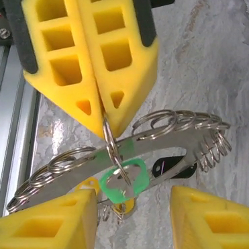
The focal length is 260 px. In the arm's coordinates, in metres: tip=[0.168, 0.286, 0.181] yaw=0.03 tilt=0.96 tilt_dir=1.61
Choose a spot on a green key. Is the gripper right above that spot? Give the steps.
Green key: at (125, 179)
Where the gripper would land: (137, 230)
Error right in the image ≈ -0.004 m
Error up in the image ≈ 0.011 m
Image right, in the arm's axes = (cos(yaw), sin(yaw)) = (cos(0.03), sin(0.03)) = (1.000, 0.030)
Image up, in the arm's axes = (-sin(yaw), cos(yaw)) = (-0.030, 1.000)
Move = error right × image right + error up × image up = -0.004 × (1.000, 0.030) + 0.011 × (-0.030, 1.000) = (-0.004, 0.011) m
Goal = tip + move = (0.168, 0.286) + (-0.004, 0.011) = (0.164, 0.297) m
Length of the move = √((-0.004)² + 0.011²) = 0.012 m
Lined up (within 0.02 m)? 0.012 < 0.02, so yes
